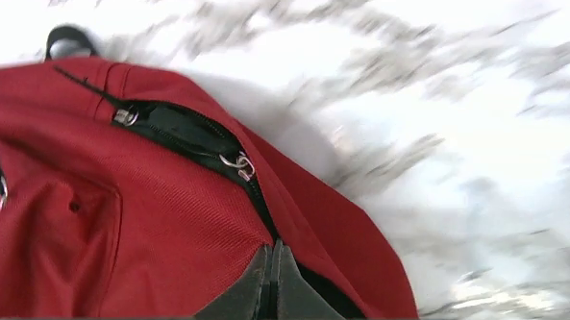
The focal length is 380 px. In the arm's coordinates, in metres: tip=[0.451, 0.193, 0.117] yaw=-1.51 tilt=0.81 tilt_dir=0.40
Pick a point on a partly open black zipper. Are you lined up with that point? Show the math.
Partly open black zipper: pixel (207, 144)
Spot straight below the gripper: (308, 232)
Gap right in the image ≈ -0.062 m
Gap up in the image ≈ 0.045 m
Image right, in the arm's axes = (cos(yaw), sin(yaw)) = (cos(-1.51), sin(-1.51)) = (0.061, -0.998)
Image up, in the arm's axes = (-sin(yaw), cos(yaw)) = (0.998, 0.061)
Move = gap right · image right + gap up · image up = -0.062 · (0.061, -0.998) + 0.045 · (0.998, 0.061) = (0.041, 0.065) m
New position = tip + move = (0.451, 0.193) + (0.041, 0.065) = (0.492, 0.258) m
Length of the move = √(0.041² + 0.065²) = 0.077 m
Lined up (within 0.02 m)? 0.077 ≥ 0.02, so no
